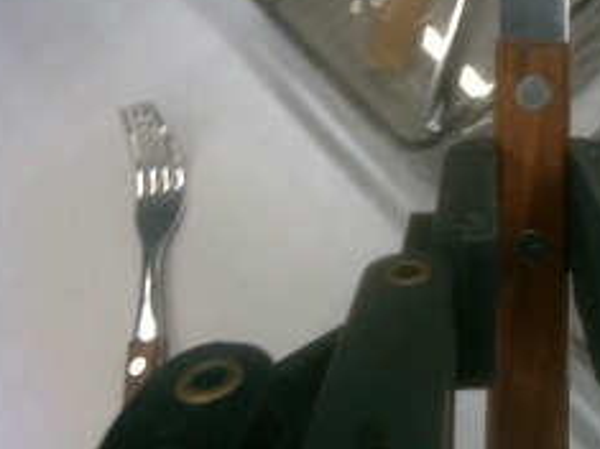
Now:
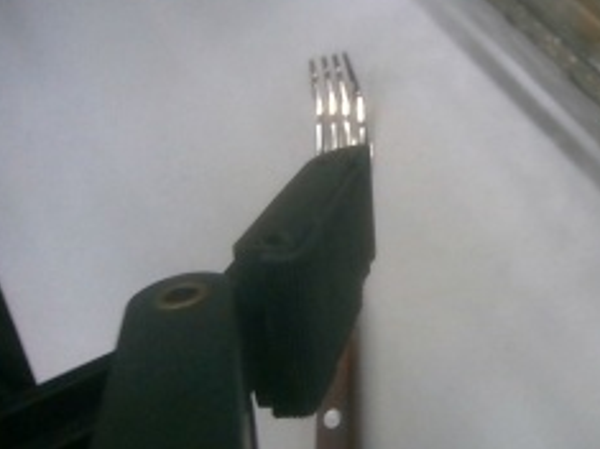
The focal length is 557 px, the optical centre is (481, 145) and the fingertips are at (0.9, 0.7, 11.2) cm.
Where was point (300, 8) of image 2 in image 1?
[123, 58]
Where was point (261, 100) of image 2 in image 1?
[84, 148]
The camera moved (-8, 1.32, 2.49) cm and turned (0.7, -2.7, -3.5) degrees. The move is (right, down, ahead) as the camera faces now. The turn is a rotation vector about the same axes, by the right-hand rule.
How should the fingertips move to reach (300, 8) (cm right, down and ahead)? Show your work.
Match in image 1: (123, 58)
Lens distortion: small
With the camera's turn undone = (123, 58) rotated by (-0.7, 2.7, 3.5) degrees = (165, 47)
Disparity in x = 165 - 300 = -135 px
Pixels from centre = 165 - 481 = -316 px
Depth = (focal length * move right - pixels from centre * move ahead) / disparity = (557 * (-8) - (-316) * 2.49) / (-135) = (-4456 - (-786.84)) / (-135) = -3669.16 / (-135) = 27.2 cm
Right of the camera = (x - centre x) * depth / focal length = (300 - 481) * 27.2 / 557 = -8.8 cm
Down from the camera = (y - centre y) * depth / focal length = (8 - 145) * 27.2 / 557 = -6.7 cm
Offset = (right, down, depth) - fingertips = (-8.8, -6.7, 27.2) - (0.9, 0.7, 11.2) = (-9.7, -7.4, 16.0) cm
Between the fingers? no
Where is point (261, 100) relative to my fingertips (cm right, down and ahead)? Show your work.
Match in image 1: (84, 148)
Lens distortion: small
With the camera's turn undone = (84, 148) rotated by (-0.7, 2.7, 3.5) degrees = (123, 132)
Disparity in x = 123 - 261 = -138 px
Pixels from centre = 123 - 481 = -358 px
Depth = (focal length * move right - pixels from centre * move ahead) / disparity = (557 * (-8) - (-358) * 2.49) / (-138) = (-4456 - (-891.42)) / (-138) = -3564.58 / (-138) = 25.8 cm
Right of the camera = (x - centre x) * depth / focal length = (261 - 481) * 25.8 / 557 = -10.2 cm
Down from the camera = (y - centre y) * depth / focal length = (100 - 145) * 25.8 / 557 = -2.1 cm
Offset = (right, down, depth) - fingertips = (-10.2, -2.1, 25.8) - (0.9, 0.7, 11.2) = (-11.1, -2.8, 14.6) cm
Between the fingers? no
